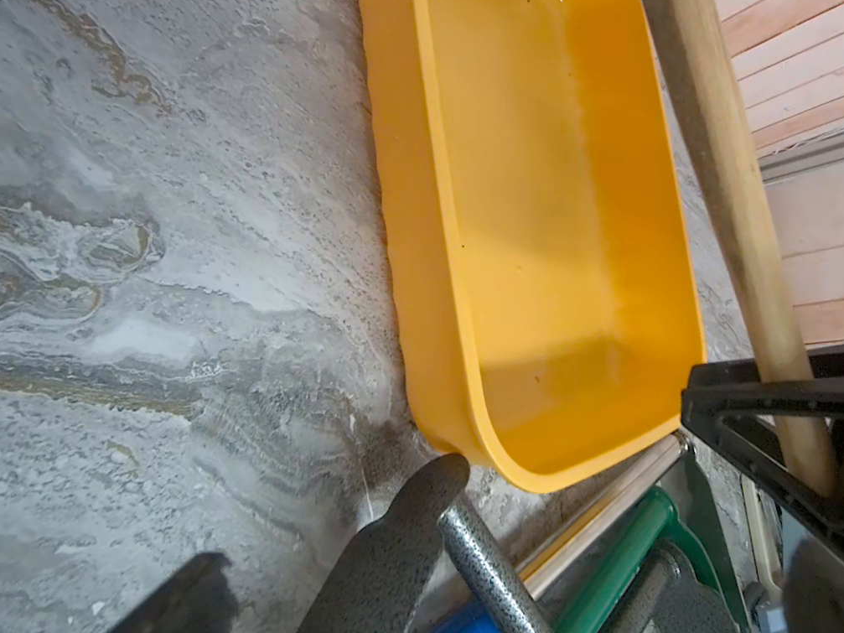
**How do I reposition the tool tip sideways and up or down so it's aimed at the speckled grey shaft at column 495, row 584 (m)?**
0.004 meters left and 0.163 meters down should do it.

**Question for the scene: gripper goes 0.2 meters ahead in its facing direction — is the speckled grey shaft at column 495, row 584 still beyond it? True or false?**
false

